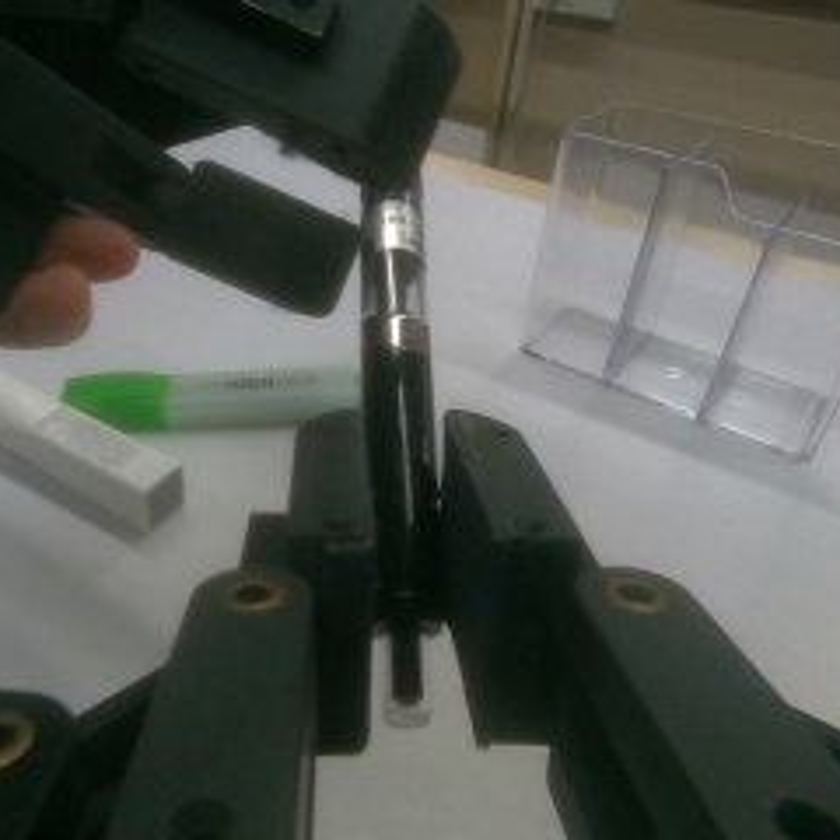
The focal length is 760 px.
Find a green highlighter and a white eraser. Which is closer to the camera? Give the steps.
Green highlighter: at (208, 397), depth ≈ 29.4 cm
White eraser: at (68, 453), depth ≈ 25.4 cm
Comparison: 25.4 < 29.4
Answer: white eraser
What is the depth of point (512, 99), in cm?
177.5
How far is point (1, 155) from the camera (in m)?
0.148
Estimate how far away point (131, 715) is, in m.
0.062
